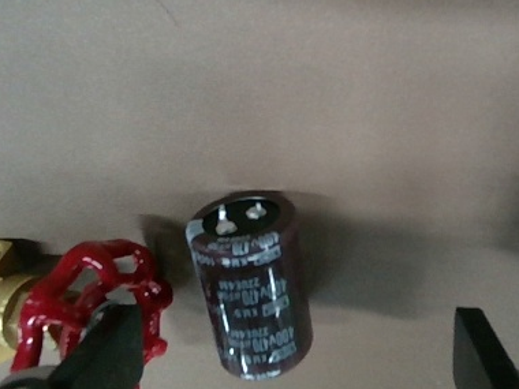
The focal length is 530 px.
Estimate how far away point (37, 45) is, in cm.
14.9
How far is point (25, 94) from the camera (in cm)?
15.6
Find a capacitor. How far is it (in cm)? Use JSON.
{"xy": [249, 283], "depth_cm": 13.6}
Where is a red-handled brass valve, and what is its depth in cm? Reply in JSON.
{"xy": [47, 302], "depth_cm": 13.4}
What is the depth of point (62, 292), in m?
0.138
